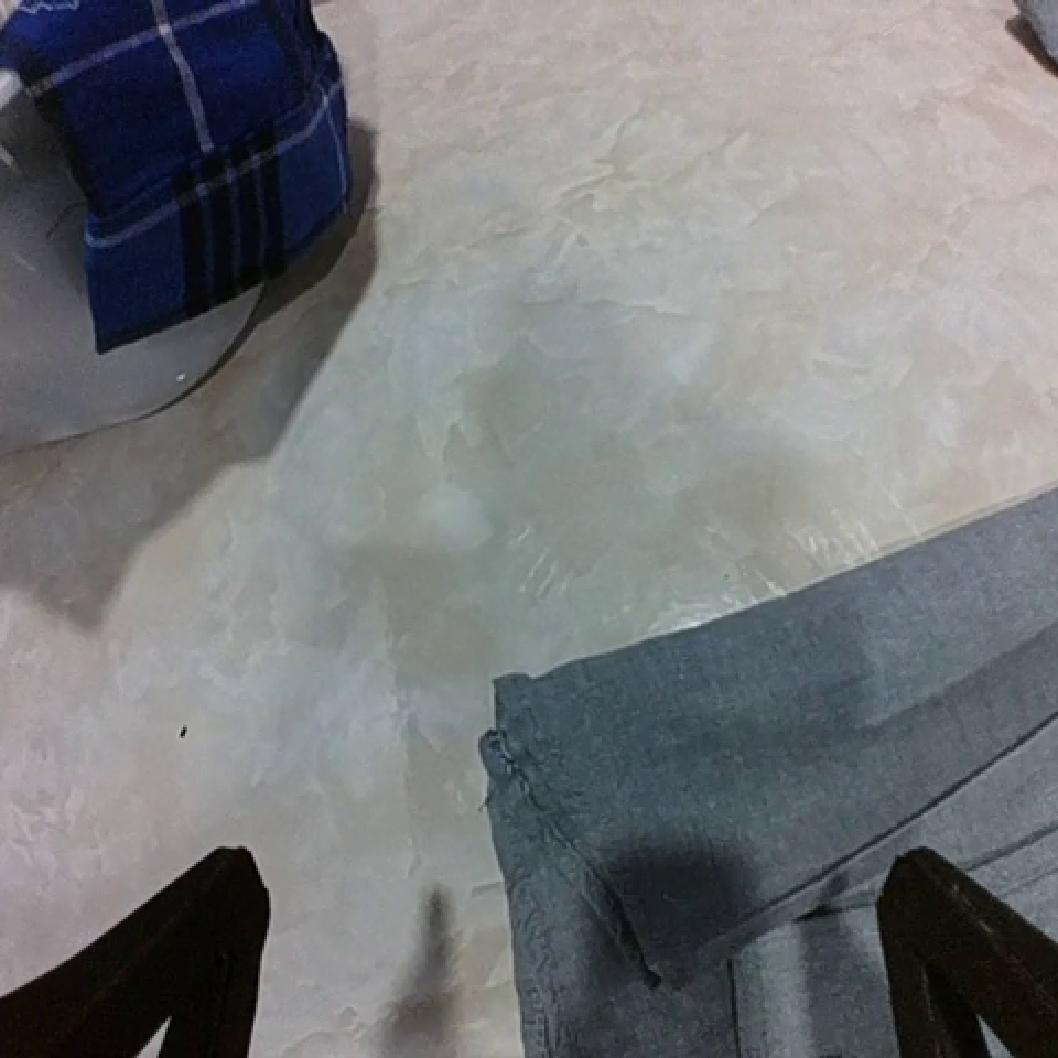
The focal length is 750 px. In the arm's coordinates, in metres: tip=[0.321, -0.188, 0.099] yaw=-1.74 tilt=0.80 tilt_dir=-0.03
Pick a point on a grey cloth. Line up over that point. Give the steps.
Grey cloth: pixel (1032, 695)
Spot straight below the gripper: (621, 852)
Error right in the picture ≈ 0.112 m
Error up in the picture ≈ 0.033 m
Picture right, in the arm's axes = (cos(yaw), sin(yaw)) = (cos(-1.74), sin(-1.74)) = (-0.168, -0.986)
Picture up, in the arm's axes = (-sin(yaw), cos(yaw)) = (0.986, -0.168)
Move = error right × picture right + error up × picture up = 0.112 × (-0.168, -0.986) + 0.033 × (0.986, -0.168) = (0.014, -0.116) m
New position = tip + move = (0.321, -0.188) + (0.014, -0.116) = (0.335, -0.304) m
Length of the move = √(0.014² + (-0.116)²) = 0.117 m
Lined up already (within 0.02 m)? 0.117 ≥ 0.02, so no
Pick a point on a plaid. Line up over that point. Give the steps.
Plaid: pixel (195, 111)
Spot straight below the gripper: (621, 852)
Error right in the picture ≈ -0.097 m
Error up in the picture ≈ 0.168 m
Picture right, in the arm's axes = (cos(yaw), sin(yaw)) = (cos(-1.74), sin(-1.74)) = (-0.168, -0.986)
Picture up, in the arm's axes = (-sin(yaw), cos(yaw)) = (0.986, -0.168)
Move = error right × picture right + error up × picture up = -0.097 × (-0.168, -0.986) + 0.168 × (0.986, -0.168) = (0.182, 0.067) m
New position = tip + move = (0.321, -0.188) + (0.182, 0.067) = (0.503, -0.121) m
Length of the move = √(0.182² + 0.067²) = 0.194 m
Lined up already (within 0.02 m)? 0.194 ≥ 0.02, so no
